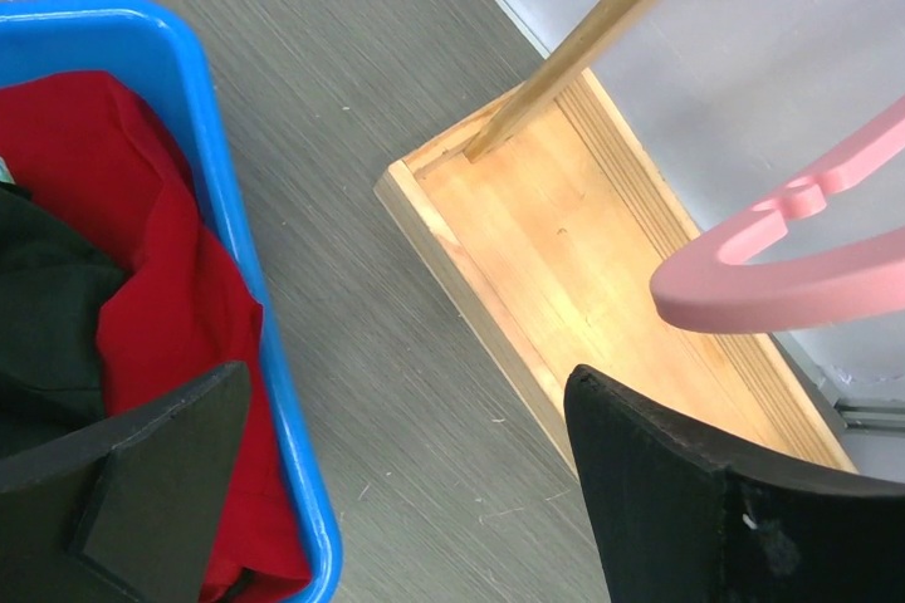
The remaining forward travel before the fingers are even with the fabric at <3, 283> is 10.2 centimeters.
Distance from the fingertips to the red garment at <81, 138>: 29.6 centimeters.
The lateral offset of the fabric at <3, 283> from the gripper fingertips is 20.3 centimeters left.
